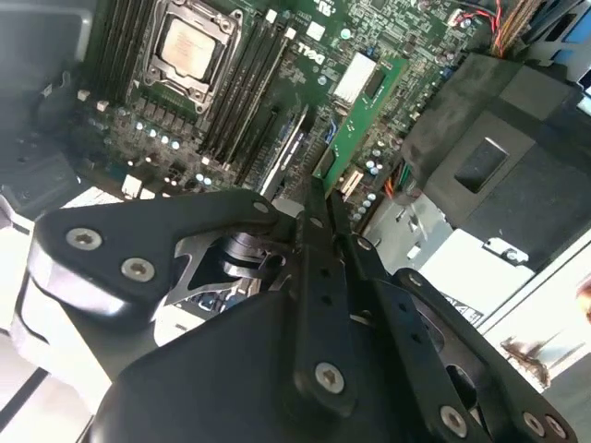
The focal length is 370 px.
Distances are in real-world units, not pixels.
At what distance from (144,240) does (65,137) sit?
14.95 inches

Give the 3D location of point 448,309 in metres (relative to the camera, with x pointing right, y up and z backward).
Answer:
(0.048, -0.028, -0.113)

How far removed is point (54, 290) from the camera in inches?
2.78

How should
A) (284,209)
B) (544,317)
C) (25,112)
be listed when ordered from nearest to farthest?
1. (284,209)
2. (25,112)
3. (544,317)

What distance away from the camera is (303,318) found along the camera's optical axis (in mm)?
77

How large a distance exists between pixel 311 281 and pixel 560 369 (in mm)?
573

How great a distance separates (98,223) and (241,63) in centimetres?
29.7

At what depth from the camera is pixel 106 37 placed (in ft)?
1.119

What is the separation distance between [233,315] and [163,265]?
18 mm

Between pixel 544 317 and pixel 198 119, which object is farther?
pixel 544 317

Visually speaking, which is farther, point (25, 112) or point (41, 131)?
point (41, 131)

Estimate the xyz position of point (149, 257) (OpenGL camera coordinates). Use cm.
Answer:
(-3.1, -0.8, -7.8)

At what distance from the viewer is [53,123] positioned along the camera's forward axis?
35.5 centimetres

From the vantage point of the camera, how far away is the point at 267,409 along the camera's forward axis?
63mm

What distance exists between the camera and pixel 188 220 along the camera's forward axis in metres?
0.095

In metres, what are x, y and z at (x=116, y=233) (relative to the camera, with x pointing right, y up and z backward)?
(-0.039, -0.003, -0.080)

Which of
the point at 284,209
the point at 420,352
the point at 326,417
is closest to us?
the point at 326,417

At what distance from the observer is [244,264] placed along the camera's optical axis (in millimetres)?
115

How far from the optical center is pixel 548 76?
0.686ft

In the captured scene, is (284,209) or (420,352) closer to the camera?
(420,352)

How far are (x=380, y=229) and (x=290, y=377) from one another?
0.308 m

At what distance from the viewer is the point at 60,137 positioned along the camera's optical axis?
0.374 m
